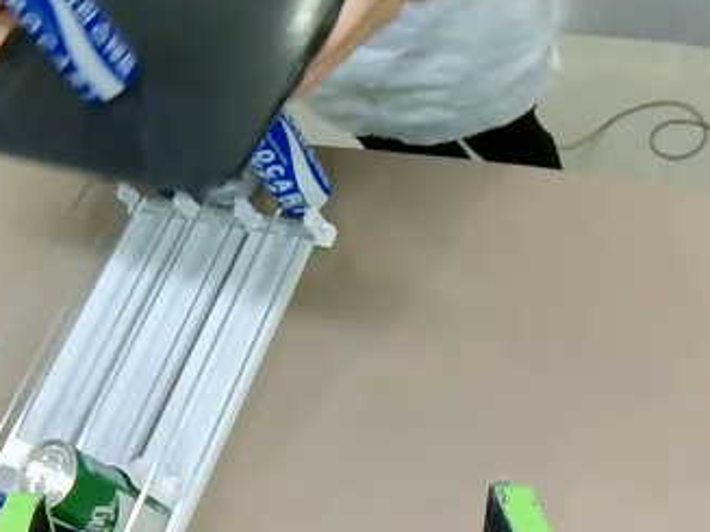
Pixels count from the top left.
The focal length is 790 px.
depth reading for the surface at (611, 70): 181.8cm.
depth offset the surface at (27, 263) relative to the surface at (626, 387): 34.0cm.
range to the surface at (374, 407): 63.8cm.
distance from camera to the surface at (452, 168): 72.2cm.
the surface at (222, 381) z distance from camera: 69.8cm.
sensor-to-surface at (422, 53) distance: 76.5cm.
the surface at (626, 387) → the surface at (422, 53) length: 39.1cm.
